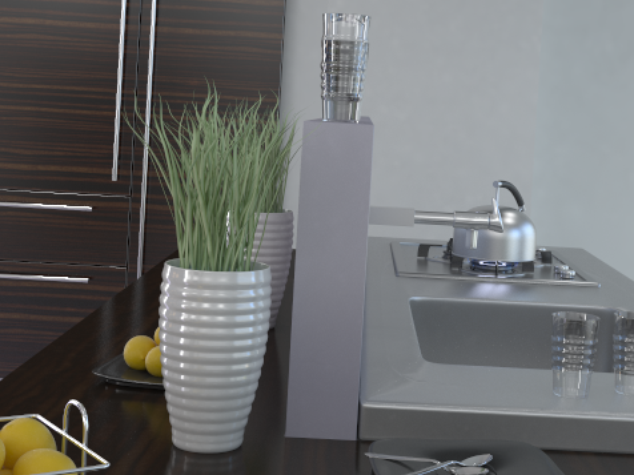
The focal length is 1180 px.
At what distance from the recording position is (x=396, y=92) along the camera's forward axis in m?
5.01

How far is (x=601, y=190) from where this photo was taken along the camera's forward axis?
5.88 metres

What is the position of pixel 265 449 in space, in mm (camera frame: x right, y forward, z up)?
(-68, 1638, -285)

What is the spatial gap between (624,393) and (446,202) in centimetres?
328

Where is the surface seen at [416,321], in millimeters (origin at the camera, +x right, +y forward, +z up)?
(225, 2685, -189)

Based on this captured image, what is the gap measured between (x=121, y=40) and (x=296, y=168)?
90 centimetres

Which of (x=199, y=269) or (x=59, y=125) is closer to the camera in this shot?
(x=199, y=269)

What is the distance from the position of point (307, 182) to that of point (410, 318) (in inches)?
31.1

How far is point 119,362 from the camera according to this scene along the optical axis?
204 centimetres

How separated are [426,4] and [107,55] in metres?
1.37

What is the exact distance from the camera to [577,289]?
2.90 m

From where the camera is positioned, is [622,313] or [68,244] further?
[68,244]

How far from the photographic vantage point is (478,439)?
169cm

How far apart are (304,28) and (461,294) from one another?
2.52 metres

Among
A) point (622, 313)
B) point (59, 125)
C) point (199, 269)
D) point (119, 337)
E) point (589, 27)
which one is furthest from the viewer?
point (589, 27)

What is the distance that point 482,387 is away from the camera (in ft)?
5.92

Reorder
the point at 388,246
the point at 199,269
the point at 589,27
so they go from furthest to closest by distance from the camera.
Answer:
the point at 589,27
the point at 388,246
the point at 199,269

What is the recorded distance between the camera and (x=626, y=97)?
5.82m

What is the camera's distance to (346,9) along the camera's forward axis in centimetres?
498

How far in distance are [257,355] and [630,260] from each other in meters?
4.61

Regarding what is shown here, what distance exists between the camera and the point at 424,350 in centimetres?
270

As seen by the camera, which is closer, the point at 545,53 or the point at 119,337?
the point at 119,337

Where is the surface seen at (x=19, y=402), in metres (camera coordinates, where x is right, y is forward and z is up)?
(-0.44, 1.83, -0.24)
